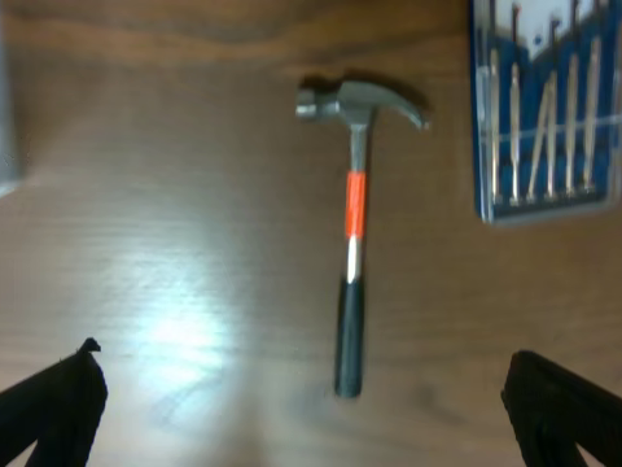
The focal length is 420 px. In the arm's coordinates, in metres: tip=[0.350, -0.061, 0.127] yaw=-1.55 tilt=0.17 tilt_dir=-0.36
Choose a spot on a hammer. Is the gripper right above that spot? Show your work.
Hammer: at (351, 104)
Going straight down, the gripper lands at: (285, 226)
Gap right in the image ≈ 0.031 m
Gap up in the image ≈ 0.064 m
Image right, in the arm's axes = (cos(yaw), sin(yaw)) = (cos(-1.55), sin(-1.55)) = (0.021, -1.000)
Image up, in the arm's axes = (-sin(yaw), cos(yaw)) = (1.000, 0.021)
Move = gap right · image right + gap up · image up = 0.031 · (0.021, -1.000) + 0.064 · (1.000, 0.021) = (0.065, -0.030) m
Target = tip + move = (0.350, -0.061) + (0.065, -0.030) = (0.415, -0.091) m
Distance to move = √(0.065² + (-0.030)²) = 0.072 m
Lined up (within 0.02 m)? 0.072 ≥ 0.02, so no
